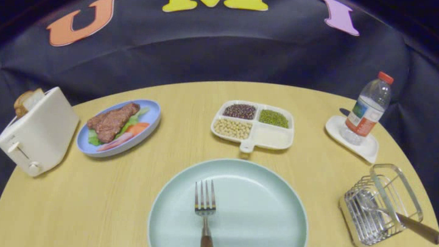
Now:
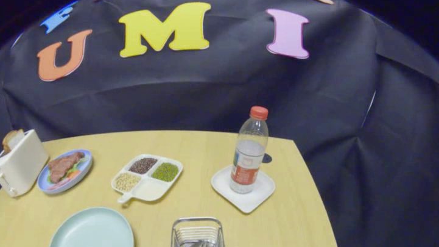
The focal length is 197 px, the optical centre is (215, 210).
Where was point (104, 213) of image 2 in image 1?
[230, 165]
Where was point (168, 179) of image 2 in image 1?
[284, 126]
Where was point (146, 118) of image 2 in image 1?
[201, 70]
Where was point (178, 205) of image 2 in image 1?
[306, 156]
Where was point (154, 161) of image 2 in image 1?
[252, 107]
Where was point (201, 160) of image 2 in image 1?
[298, 110]
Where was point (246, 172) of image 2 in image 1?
[369, 124]
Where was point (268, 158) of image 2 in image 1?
hidden
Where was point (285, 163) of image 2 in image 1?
hidden
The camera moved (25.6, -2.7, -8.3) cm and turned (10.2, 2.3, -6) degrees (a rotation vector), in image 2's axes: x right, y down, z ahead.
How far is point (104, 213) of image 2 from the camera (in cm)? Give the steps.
Match in image 1: (230, 165)
Lens distortion: too large to triangulate
Estimated depth ≈ 37.8 cm
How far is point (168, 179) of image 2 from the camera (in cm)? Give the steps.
Match in image 1: (284, 126)
Lens distortion: too large to triangulate
Estimated depth ≈ 46.5 cm
